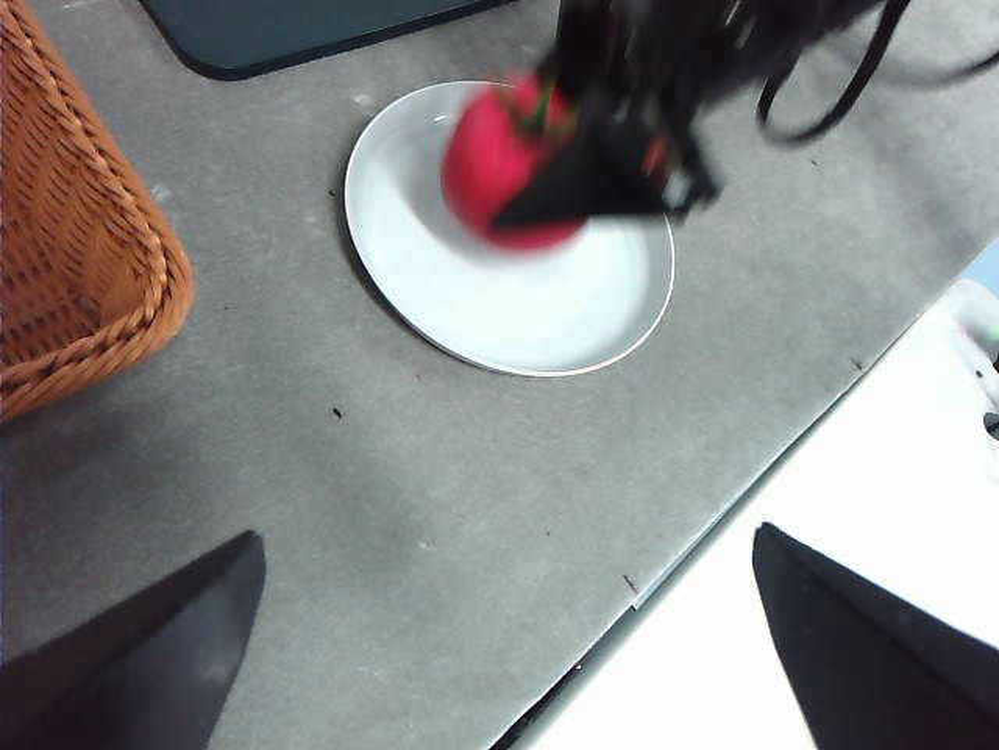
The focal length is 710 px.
Is the plate seen at (515, 313) misaligned with the gripper by more than 0.019 metres, going by the line the gripper points along? Yep.
Determine whether the tomato seen at (500, 147) is down or up from the plate seen at (515, 313) in the image. Up.
